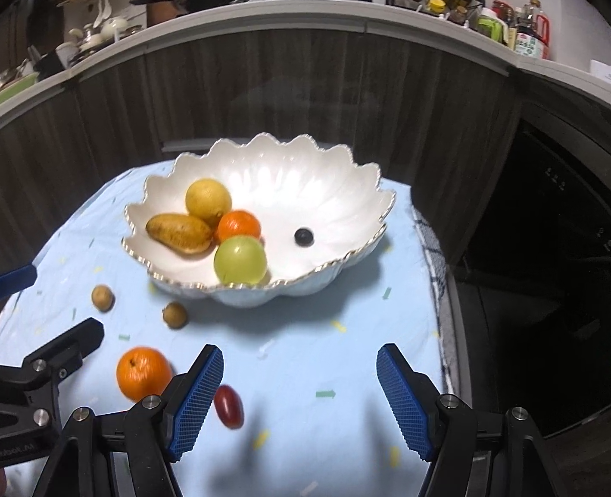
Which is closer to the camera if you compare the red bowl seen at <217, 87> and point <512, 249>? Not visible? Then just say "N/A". N/A
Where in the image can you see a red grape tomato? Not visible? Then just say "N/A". <229, 406>
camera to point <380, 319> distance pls 0.221 meters
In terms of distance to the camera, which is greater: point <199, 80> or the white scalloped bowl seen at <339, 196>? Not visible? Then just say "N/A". point <199, 80>
